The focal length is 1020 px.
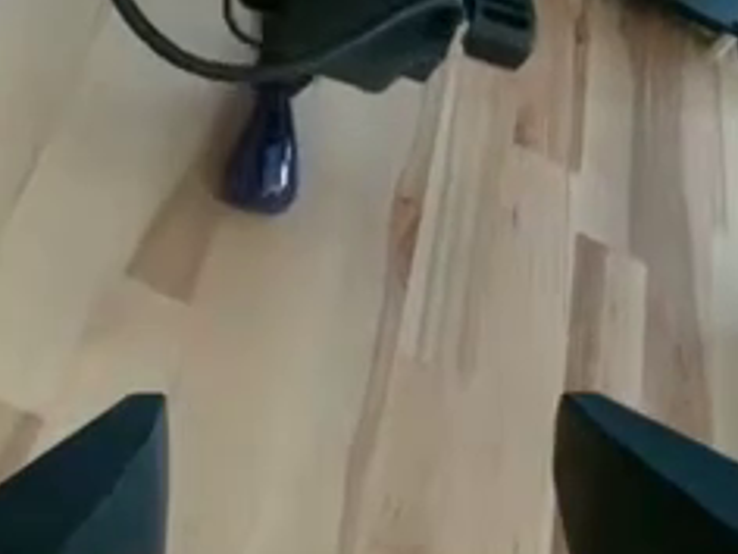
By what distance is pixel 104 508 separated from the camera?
78mm

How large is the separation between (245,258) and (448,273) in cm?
10.5

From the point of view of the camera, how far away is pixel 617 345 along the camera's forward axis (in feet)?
1.725

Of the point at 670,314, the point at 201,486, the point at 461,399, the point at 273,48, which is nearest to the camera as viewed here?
the point at 201,486

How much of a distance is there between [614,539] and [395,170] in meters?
0.428

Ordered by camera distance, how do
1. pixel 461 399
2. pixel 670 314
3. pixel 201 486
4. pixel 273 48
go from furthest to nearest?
pixel 670 314 → pixel 461 399 → pixel 273 48 → pixel 201 486

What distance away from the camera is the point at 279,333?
440mm

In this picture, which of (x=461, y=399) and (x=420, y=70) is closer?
(x=420, y=70)

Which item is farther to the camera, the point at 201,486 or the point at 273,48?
the point at 273,48

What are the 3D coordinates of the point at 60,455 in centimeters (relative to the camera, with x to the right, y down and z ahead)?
(-2.7, 1.6, 8.7)

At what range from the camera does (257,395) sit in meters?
0.420

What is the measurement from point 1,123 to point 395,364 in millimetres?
203

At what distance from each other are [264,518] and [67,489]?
328 millimetres

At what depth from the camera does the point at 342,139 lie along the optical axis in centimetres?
50.9

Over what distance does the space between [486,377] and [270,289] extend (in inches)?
4.33

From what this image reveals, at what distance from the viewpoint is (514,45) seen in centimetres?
44.8

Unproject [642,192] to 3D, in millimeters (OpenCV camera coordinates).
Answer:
(154, -48, 593)

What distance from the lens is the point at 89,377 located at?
0.390 meters

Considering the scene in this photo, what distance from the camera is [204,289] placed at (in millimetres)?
433

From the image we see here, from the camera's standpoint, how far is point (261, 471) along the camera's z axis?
1.330ft

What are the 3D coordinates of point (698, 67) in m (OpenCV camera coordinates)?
(0.212, -0.136, 0.676)

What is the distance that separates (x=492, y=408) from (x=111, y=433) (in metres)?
0.390

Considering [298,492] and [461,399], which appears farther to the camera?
[461,399]
